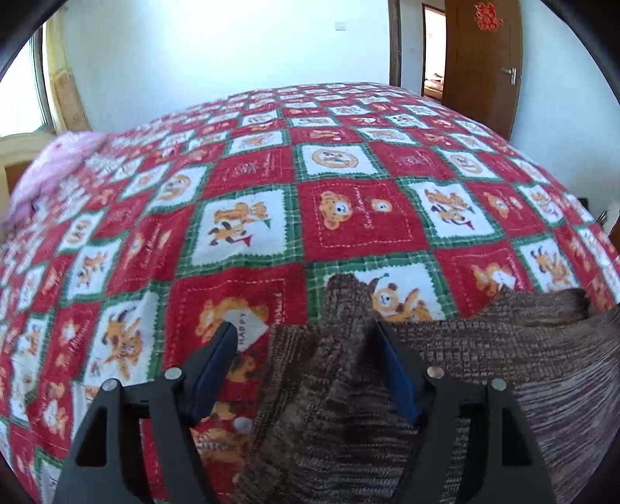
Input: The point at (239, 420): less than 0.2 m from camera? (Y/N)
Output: Y
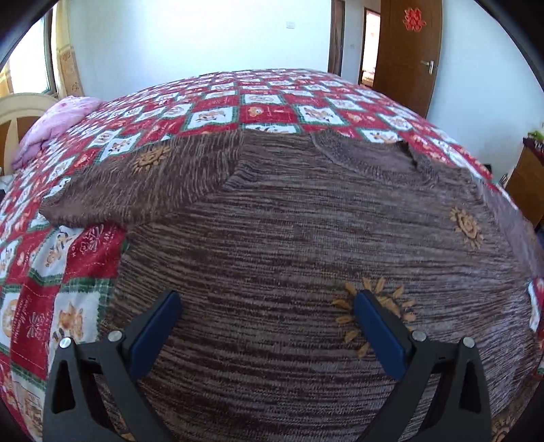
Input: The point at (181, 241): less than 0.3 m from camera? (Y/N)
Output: Y
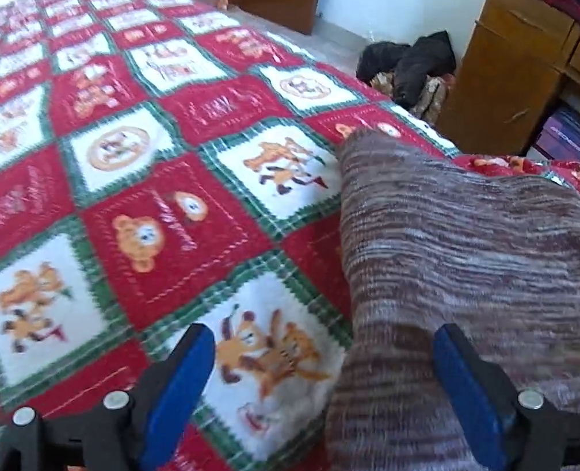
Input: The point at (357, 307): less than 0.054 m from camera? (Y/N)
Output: N
